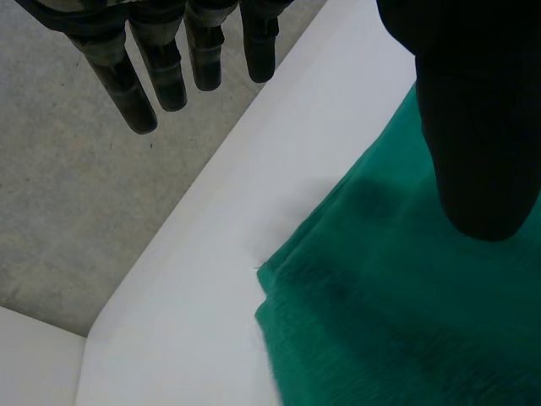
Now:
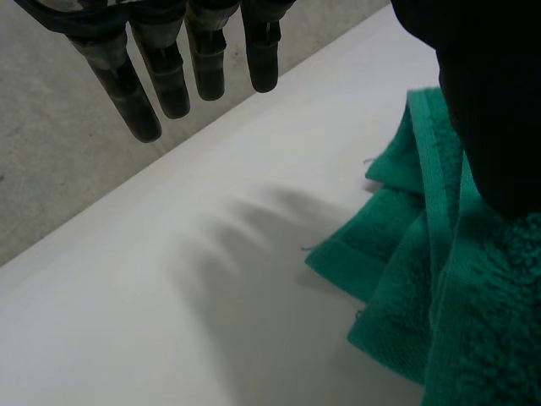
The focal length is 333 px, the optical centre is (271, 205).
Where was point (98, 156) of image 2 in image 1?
[210, 108]
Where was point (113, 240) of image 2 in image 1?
[263, 156]
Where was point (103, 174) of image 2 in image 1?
[217, 123]
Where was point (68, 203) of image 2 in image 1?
[199, 154]
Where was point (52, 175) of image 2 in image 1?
[183, 134]
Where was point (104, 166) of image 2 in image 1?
[216, 116]
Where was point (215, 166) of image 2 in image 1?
[323, 75]
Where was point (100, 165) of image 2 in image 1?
[213, 116]
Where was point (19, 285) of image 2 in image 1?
[201, 211]
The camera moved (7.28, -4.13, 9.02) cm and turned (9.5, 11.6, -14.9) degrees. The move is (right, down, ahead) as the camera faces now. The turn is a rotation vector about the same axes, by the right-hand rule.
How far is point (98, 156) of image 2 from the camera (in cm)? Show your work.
Same point in image 1: (210, 108)
Lens distortion: small
Without the rotation = (210, 108) rotated by (-9.5, -11.6, 14.9) degrees = (162, 141)
Shift in x = 162 - 98 = 64 px
Pixels from centre = 162 - 271 = -109 px
Depth = (focal length * move right - pixels from centre * move ahead) / shift = (333 * 7.28 - (-109) * 9.02) / 64 = (2424.24 - (-983.18)) / 64 = 3407.42 / 64 = 53.2 cm
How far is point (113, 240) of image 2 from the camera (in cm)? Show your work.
Same point in image 1: (263, 156)
Lens distortion: small
Without the rotation = (263, 156) rotated by (-9.5, -11.6, 14.9) degrees = (201, 201)
Shift in x = 201 - 113 = 88 px
Pixels from centre = 201 - 271 = -70 px
Depth = (focal length * move right - pixels from centre * move ahead) / shift = (333 * 7.28 - (-70) * 9.02) / 88 = (2424.24 - (-631.4)) / 88 = 3055.64 / 88 = 34.7 cm
